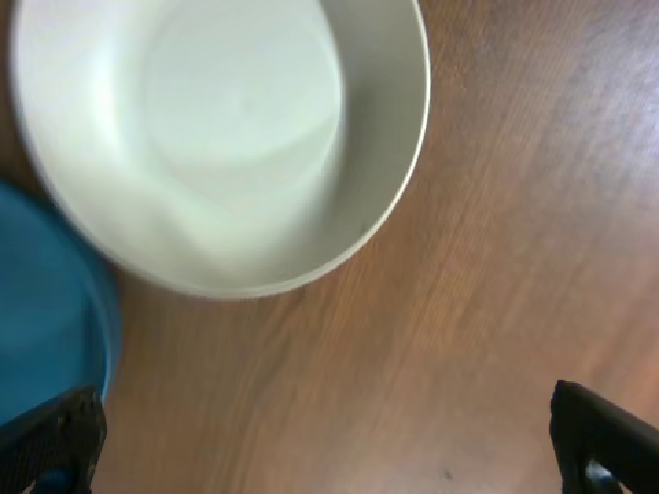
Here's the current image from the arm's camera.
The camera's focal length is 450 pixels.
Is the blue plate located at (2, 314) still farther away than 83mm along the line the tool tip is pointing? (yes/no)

yes

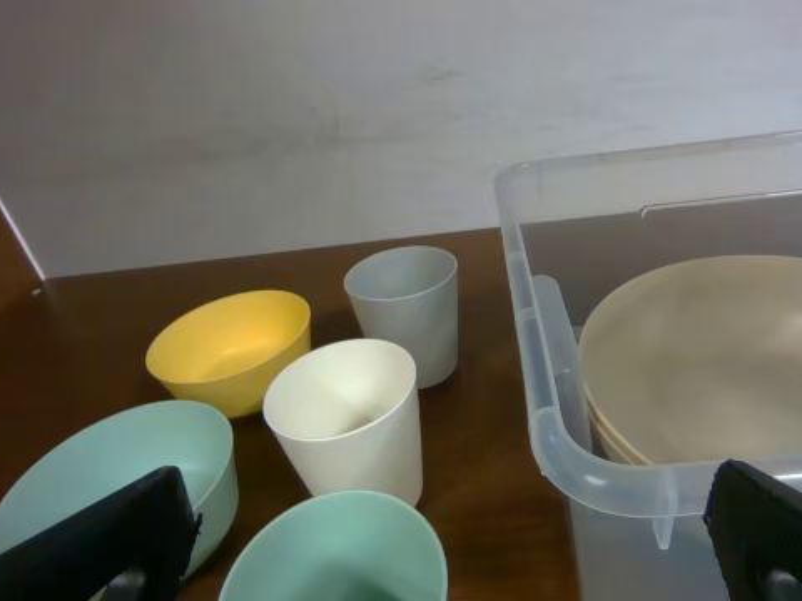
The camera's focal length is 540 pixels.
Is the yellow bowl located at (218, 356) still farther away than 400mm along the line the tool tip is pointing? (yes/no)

no

